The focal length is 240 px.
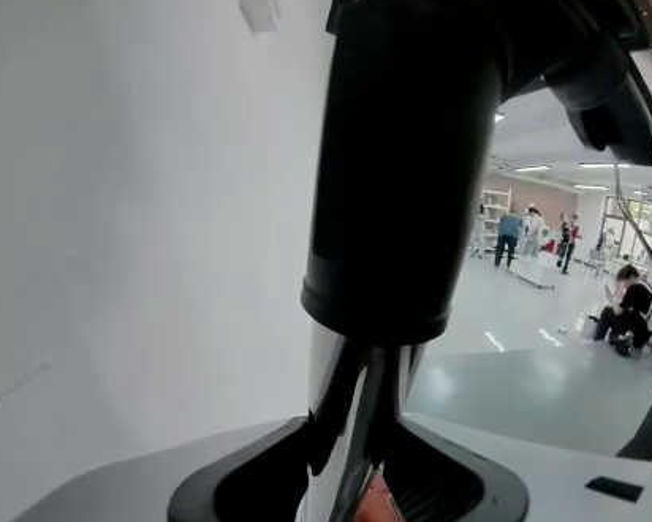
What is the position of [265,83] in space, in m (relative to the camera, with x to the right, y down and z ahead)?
(-0.119, -0.344, 0.414)

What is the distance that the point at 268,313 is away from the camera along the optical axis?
44.9 centimetres

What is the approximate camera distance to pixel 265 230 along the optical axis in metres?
0.445

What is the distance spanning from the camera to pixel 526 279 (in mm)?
3660

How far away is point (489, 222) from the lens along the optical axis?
491.0 centimetres

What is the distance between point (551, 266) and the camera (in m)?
3.294

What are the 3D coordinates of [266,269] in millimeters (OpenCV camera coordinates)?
(-113, 15, 451)

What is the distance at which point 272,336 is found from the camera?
0.468 meters

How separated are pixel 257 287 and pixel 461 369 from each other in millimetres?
1525

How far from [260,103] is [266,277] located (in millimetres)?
320

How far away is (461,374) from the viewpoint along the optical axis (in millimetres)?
1277

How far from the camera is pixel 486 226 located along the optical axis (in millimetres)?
4915

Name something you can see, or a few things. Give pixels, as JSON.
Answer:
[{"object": "wand", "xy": [341, 431]}, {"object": "black sleeve", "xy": [399, 160]}]
